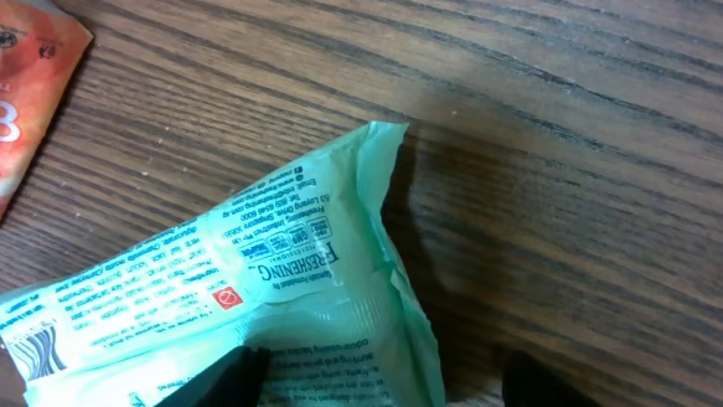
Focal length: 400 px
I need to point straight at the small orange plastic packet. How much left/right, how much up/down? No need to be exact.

9 cm to the left, then 7 cm up

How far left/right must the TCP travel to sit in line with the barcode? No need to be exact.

9 cm to the left

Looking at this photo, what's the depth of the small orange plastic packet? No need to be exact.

Around 10 cm

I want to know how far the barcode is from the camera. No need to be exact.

Around 10 cm

